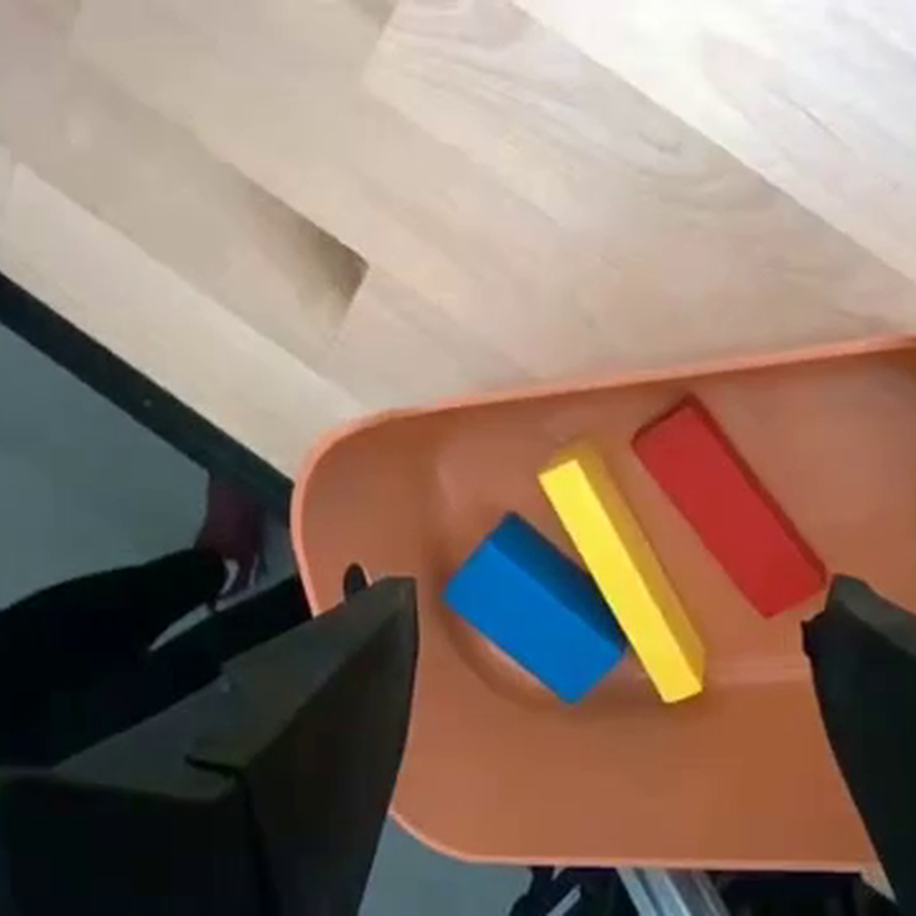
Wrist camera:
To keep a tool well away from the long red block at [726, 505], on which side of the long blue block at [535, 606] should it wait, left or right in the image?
Left

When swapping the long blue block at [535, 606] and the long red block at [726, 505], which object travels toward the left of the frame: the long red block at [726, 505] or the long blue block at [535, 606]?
The long red block

